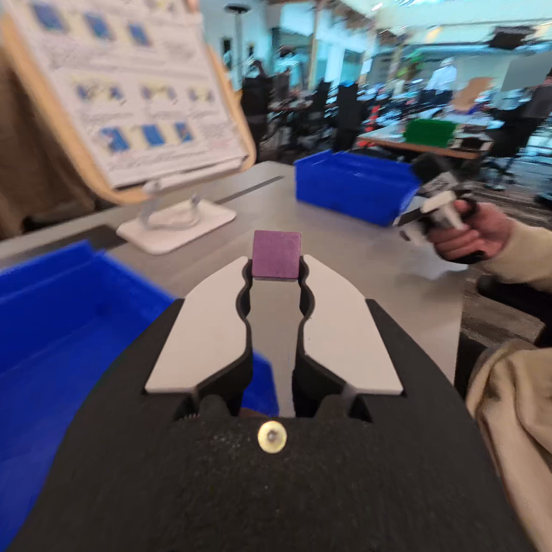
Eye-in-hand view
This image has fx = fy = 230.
the purple cube seen at (276, 255) observed depth: 12.0 cm
depth offset point (222, 173) relative to point (5, 331): 21.1 cm
point (20, 435) camera distance: 21.4 cm
depth of point (531, 203): 274.6 cm
line length point (58, 90) to the purple cube seen at (276, 255): 39.0 cm
estimated depth of point (80, 186): 139.4 cm
